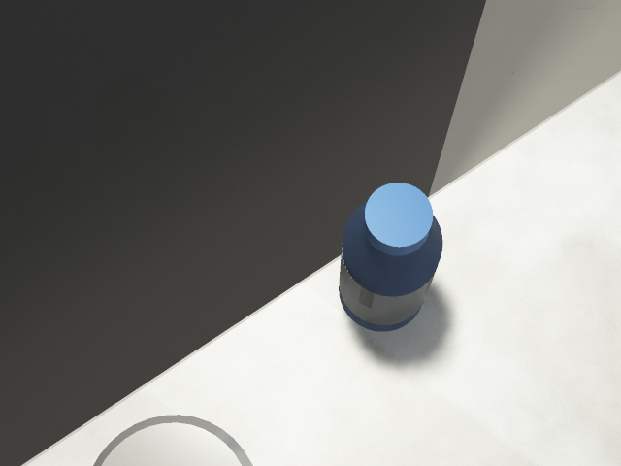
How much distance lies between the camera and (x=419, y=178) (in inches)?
45.05

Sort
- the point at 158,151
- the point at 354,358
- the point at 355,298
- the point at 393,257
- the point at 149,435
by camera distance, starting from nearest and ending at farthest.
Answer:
1. the point at 149,435
2. the point at 393,257
3. the point at 355,298
4. the point at 354,358
5. the point at 158,151

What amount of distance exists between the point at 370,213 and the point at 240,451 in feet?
0.382

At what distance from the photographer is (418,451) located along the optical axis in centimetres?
53.0

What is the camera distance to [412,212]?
0.445 meters

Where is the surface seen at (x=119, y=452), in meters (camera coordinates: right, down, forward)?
(-0.079, 0.092, 0.423)

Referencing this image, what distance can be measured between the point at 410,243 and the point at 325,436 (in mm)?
143

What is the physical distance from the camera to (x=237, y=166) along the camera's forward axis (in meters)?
0.795

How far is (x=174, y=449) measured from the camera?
0.423m

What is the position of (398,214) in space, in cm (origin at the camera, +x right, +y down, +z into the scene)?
(3.9, -0.8, 44.4)

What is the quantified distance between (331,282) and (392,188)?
124 millimetres

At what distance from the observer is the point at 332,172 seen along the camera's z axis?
3.100ft

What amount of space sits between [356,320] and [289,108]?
0.852 ft

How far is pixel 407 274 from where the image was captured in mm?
465

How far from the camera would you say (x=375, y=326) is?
0.542 meters

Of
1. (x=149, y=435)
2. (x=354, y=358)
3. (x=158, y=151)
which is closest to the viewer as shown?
(x=149, y=435)

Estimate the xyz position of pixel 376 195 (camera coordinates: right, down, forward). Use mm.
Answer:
(29, -16, 447)

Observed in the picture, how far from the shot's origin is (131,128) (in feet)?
2.099

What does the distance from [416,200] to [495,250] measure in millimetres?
134

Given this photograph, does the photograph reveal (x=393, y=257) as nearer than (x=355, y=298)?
Yes

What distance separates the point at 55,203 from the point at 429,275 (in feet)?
0.963

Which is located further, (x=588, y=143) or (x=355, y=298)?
(x=588, y=143)
